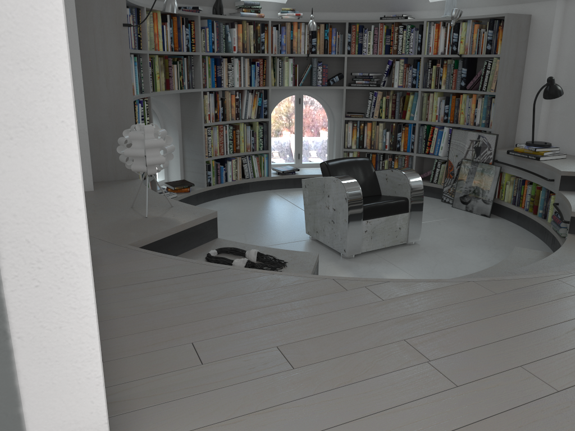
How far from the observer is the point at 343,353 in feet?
5.13

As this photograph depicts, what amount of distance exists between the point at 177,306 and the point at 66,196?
98cm

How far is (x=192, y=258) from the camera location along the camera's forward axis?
9.04ft

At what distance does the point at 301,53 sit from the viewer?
6.00m

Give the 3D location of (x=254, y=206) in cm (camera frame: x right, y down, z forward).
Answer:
(-37, 6, 561)

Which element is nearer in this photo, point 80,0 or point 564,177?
point 80,0

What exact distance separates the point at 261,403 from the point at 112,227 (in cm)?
171

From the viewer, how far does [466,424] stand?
126cm

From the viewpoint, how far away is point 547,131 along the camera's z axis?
520cm

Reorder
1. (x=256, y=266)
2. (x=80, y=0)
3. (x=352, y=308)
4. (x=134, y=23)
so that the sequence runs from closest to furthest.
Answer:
(x=352, y=308)
(x=256, y=266)
(x=80, y=0)
(x=134, y=23)

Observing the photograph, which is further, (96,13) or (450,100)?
(450,100)

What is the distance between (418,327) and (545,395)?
45cm

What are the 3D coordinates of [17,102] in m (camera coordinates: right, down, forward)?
(-0.48, -0.17, 0.88)

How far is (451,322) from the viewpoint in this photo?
5.75 ft

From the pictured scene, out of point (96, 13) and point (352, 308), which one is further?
point (96, 13)

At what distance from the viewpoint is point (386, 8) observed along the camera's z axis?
606 centimetres

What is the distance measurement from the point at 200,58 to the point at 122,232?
3.16 metres

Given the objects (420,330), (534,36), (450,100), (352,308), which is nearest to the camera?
(420,330)

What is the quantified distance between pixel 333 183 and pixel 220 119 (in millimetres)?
2130

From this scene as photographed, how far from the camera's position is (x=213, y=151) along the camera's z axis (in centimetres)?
575

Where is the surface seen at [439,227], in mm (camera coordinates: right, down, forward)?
(1516, 263, 4950)

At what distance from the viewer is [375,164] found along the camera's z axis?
6.35 meters

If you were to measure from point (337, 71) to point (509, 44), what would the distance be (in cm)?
209
